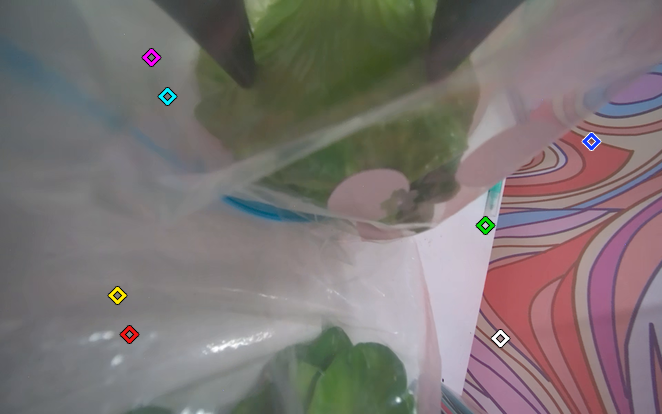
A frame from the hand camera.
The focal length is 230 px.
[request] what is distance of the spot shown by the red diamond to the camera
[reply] The spot shown by the red diamond has a depth from the camera of 4.0 inches.
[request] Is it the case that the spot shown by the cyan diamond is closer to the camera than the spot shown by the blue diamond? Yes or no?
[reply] Yes
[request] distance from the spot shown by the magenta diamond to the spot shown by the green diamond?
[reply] The spot shown by the green diamond lies at a distance from the spot shown by the magenta diamond of about 16.4 inches.
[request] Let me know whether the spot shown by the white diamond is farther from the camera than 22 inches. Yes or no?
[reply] No
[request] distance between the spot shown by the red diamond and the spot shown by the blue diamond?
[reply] The vector from the spot shown by the red diamond to the spot shown by the blue diamond has a length of 24.5 inches.
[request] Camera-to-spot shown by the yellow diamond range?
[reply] Relative to the camera, the spot shown by the yellow diamond sits at a depth of 3.9 inches.
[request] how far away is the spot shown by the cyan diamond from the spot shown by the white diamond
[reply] The straight-line distance between the spot shown by the white diamond and the spot shown by the cyan diamond is 20.1 inches.
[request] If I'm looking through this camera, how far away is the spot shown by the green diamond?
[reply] The depth of the spot shown by the green diamond is 14.3 inches.
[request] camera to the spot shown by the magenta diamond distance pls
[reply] The depth of the spot shown by the magenta diamond is 4.2 inches.
